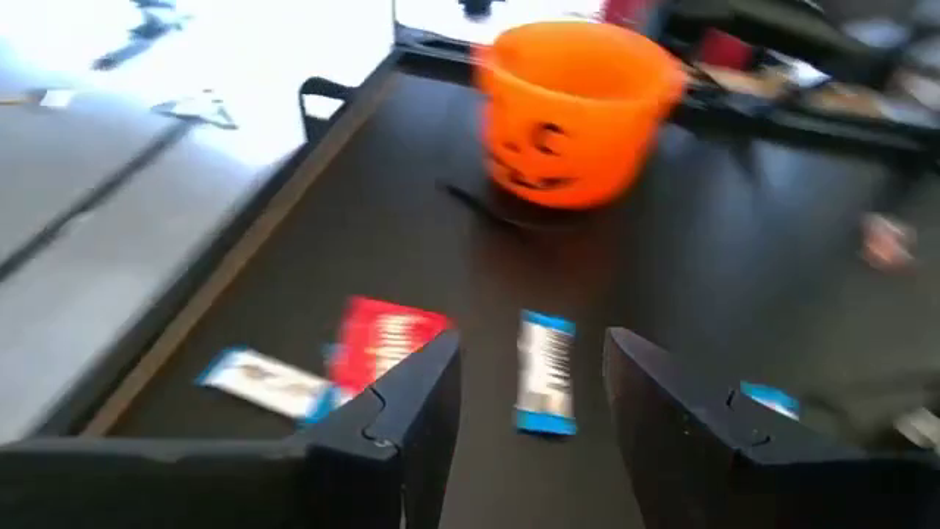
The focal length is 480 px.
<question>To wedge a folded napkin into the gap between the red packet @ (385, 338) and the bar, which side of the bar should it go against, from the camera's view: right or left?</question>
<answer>left</answer>
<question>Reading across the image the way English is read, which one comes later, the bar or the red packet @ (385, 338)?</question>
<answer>the bar</answer>
